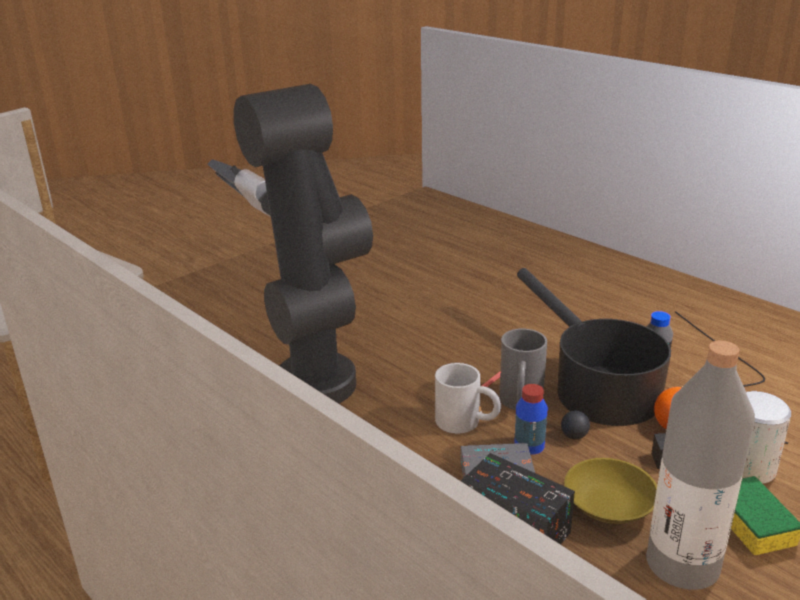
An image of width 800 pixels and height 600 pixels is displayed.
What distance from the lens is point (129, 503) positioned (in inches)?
53.27

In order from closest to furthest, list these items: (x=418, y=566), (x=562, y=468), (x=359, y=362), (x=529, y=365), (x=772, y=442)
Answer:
(x=418, y=566) → (x=772, y=442) → (x=562, y=468) → (x=529, y=365) → (x=359, y=362)

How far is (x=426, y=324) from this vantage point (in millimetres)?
1552

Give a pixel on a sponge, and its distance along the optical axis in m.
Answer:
(763, 519), 1.033 m

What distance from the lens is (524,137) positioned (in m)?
1.900

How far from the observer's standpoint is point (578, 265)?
1758 millimetres

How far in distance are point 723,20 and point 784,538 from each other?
4045mm

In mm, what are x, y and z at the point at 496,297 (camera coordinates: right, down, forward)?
(192, -5, 1640)

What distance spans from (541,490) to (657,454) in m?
0.234

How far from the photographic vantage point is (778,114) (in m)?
1.463

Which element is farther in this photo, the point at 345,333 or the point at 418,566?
the point at 345,333

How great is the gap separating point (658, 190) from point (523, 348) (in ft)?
1.901

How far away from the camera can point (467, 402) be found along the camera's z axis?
123.3 cm

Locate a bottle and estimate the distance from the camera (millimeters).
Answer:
[531,419], 1179 millimeters

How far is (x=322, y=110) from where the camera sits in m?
1.171

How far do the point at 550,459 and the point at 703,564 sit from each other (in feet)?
0.928

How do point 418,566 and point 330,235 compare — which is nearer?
point 418,566

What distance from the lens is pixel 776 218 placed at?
1532 mm

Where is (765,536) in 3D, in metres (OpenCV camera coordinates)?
(0.449, 0.291, 1.012)
